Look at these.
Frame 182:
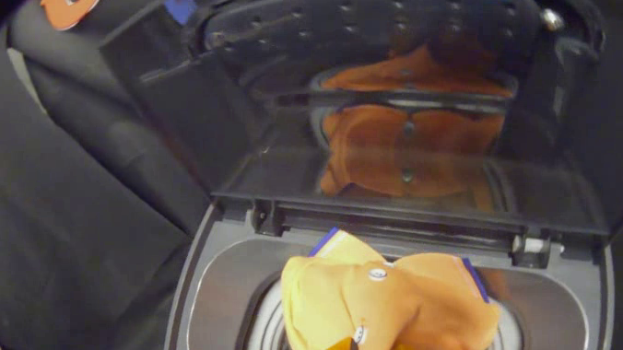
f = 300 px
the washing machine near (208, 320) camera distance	23.4 cm
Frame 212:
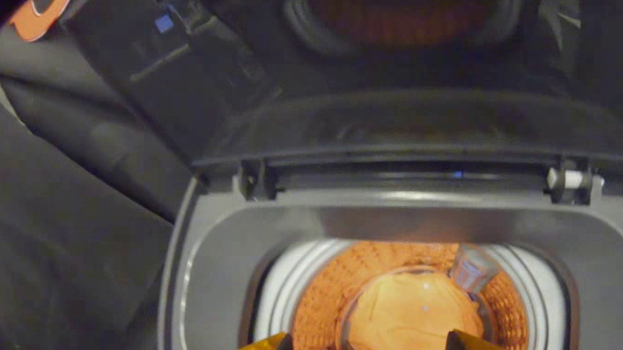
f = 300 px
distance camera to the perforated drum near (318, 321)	25.3 cm
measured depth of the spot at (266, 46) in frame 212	15.2 cm
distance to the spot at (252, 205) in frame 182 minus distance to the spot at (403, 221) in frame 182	5.2 cm
